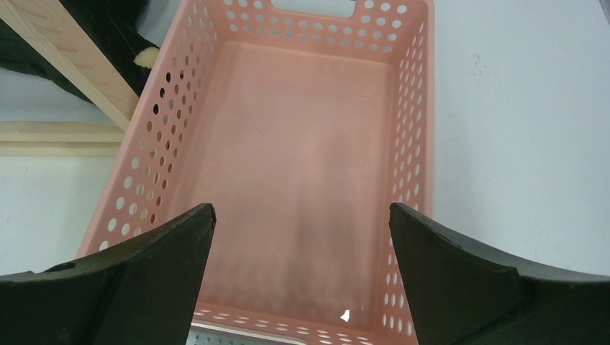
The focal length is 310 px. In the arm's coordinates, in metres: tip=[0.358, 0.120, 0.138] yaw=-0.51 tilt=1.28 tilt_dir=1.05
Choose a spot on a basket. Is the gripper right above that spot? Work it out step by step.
Basket: pixel (280, 129)
Going straight down, the gripper lands at: (298, 249)
Error right in the image ≈ -0.018 m
Error up in the image ≈ 0.115 m
Image right, in the arm's axes = (cos(yaw), sin(yaw)) = (cos(-0.51), sin(-0.51)) = (0.873, -0.488)
Image up, in the arm's axes = (-sin(yaw), cos(yaw)) = (0.488, 0.873)
Move = error right × image right + error up × image up = -0.018 × (0.873, -0.488) + 0.115 × (0.488, 0.873) = (0.040, 0.109) m
New position = tip + move = (0.358, 0.120) + (0.040, 0.109) = (0.398, 0.229) m
Distance to move = √(0.040² + 0.109²) = 0.116 m
Lined up (within 0.02 m)? 0.116 ≥ 0.02, so no
